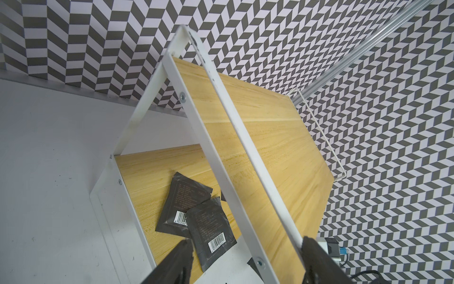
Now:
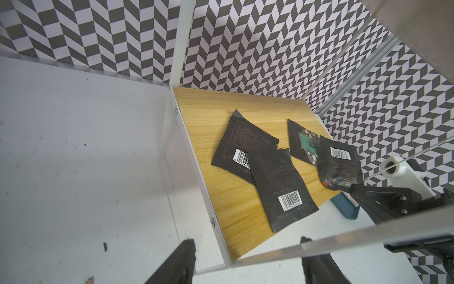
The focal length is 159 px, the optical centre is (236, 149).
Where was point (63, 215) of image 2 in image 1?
out of view
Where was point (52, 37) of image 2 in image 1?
out of view
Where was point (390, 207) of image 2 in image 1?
hidden
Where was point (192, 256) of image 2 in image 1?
on the gripper
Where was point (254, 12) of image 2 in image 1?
hidden
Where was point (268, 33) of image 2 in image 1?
hidden
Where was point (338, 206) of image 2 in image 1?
hidden
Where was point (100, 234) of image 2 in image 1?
out of view
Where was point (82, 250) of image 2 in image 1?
out of view
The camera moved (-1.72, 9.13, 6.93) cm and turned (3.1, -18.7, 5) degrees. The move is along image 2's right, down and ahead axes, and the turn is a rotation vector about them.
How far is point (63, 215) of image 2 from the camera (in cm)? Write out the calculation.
Match in image 1: out of view, so can't triangulate
Depth ≈ 22.5 cm
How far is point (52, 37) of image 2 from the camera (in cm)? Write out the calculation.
Match in image 1: out of view, so can't triangulate
Depth ≈ 31.0 cm
